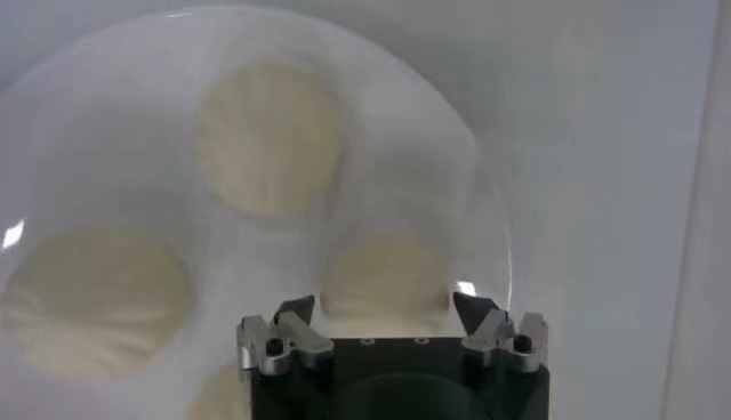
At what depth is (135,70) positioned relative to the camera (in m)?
0.190

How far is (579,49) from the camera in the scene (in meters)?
0.273

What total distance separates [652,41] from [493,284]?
0.228 m

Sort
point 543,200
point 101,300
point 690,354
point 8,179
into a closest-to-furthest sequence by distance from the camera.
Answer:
point 8,179, point 101,300, point 543,200, point 690,354

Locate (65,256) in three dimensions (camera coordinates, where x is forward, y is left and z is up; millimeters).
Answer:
(197, 160, -21)

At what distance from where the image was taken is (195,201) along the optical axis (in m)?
0.214

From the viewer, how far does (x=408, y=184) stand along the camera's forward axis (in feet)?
0.782

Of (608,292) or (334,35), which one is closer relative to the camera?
(334,35)

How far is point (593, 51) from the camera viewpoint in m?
0.275

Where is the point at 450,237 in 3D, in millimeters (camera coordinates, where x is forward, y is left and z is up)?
(244, -53, -14)

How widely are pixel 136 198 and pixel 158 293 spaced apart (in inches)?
2.16

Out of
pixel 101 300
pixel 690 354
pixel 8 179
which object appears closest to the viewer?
pixel 8 179

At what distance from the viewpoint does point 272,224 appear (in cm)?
22.5

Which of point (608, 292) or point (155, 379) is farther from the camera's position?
point (608, 292)

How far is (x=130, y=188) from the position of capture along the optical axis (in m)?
0.204

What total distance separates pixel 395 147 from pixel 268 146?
2.99 inches

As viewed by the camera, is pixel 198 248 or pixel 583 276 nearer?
pixel 198 248

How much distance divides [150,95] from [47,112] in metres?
0.046

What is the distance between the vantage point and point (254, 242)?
0.224 m

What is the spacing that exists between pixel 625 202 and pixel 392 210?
19.0cm

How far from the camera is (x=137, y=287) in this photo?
20.8 centimetres

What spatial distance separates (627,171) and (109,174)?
1.150 ft

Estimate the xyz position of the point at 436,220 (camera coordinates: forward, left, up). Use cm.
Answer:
(24.3, -4.4, -0.2)
